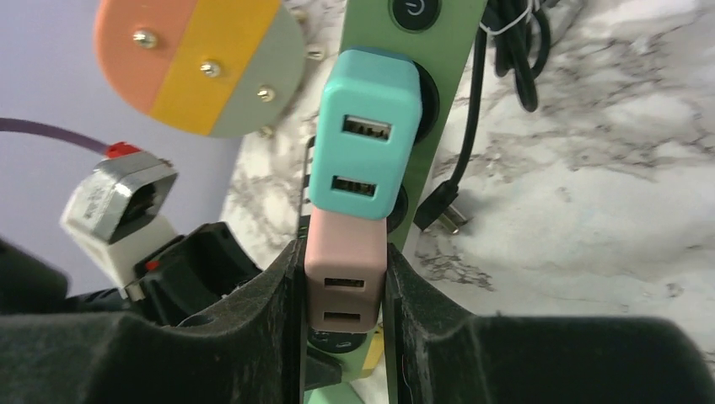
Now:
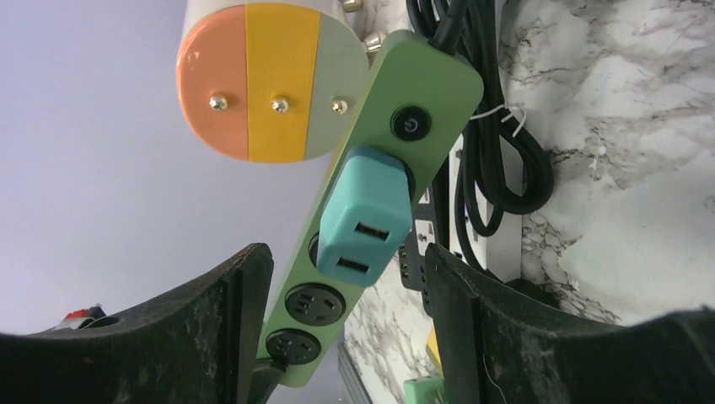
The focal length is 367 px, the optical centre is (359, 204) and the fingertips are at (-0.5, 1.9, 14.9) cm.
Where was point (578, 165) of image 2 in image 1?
[479, 165]
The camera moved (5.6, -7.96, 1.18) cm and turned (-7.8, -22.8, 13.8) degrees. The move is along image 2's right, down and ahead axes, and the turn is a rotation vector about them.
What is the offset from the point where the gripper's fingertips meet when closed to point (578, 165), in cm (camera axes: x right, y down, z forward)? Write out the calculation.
In image 1: (479, 165)
Lens distortion: small
With the camera's turn undone = (479, 165) rotated by (7.8, 22.8, -13.8) degrees = (658, 39)
Parallax in y = 39 - 165 = -126 px
Pixels from centre = 39 - 204 = -165 px
Depth = (focal length * move down - pixels from centre * move ahead) / parallax = (367 * (-7.96) - (-165) * 1.18) / (-126) = (-2921.32 - (-194.7)) / (-126) = -2726.62 / (-126) = 21.6 cm
Right of the camera = (x - centre x) * depth / focal length = (578 - 359) * 21.6 / 367 = 12.9 cm
Down from the camera = (y - centre y) * depth / focal length = (165 - 204) * 21.6 / 367 = -2.3 cm
From the fingertips = (right, down, depth) - fingertips = (12.9, -2.3, 21.6) - (-0.5, 1.9, 14.9) = (13.4, -4.2, 6.7) cm
Between the fingers? no
